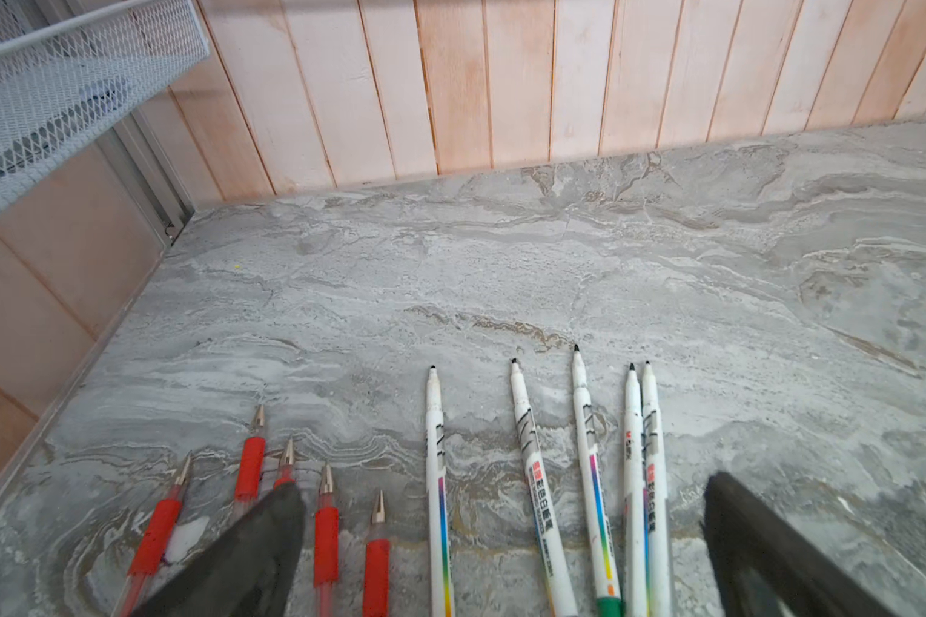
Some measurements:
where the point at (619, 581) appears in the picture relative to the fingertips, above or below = below
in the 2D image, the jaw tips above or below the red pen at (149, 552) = above
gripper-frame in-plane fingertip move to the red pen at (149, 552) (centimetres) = left by 17; down by 11
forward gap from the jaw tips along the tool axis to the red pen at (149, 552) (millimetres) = 56
